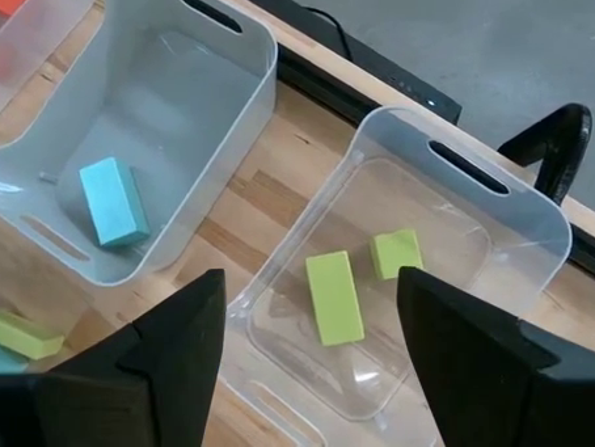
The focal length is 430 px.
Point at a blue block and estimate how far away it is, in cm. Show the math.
Location: (113, 201)
Opposite edges: (89, 210), (138, 195)
Apparent size = √((138 - 89)² + (210 - 195)²) = 51 px
Physical size ≈ 3.7 cm
Depth = focal length · physical size / apparent size = 430 · 3.7 / 51 = 31.2 cm
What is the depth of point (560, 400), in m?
0.053
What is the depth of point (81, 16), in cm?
37.6
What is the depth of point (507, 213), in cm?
29.6
